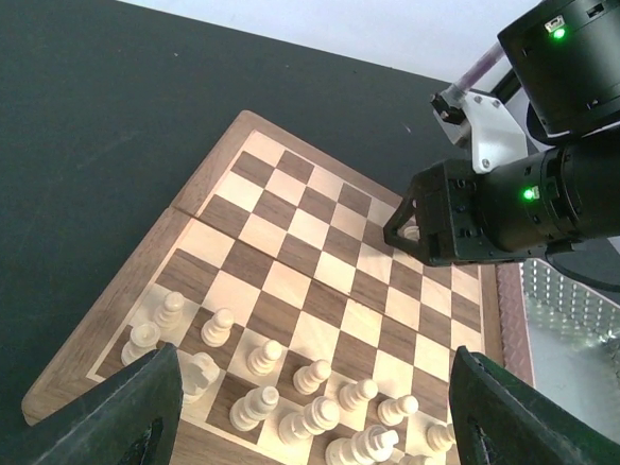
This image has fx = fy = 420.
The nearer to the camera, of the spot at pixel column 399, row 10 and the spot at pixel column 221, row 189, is the spot at pixel column 221, row 189.
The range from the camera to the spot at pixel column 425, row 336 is 0.31 meters.
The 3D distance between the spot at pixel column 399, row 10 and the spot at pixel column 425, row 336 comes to 0.50 meters.
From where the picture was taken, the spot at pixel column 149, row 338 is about 0.20 meters away.
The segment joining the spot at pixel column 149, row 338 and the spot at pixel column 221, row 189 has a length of 0.14 meters.
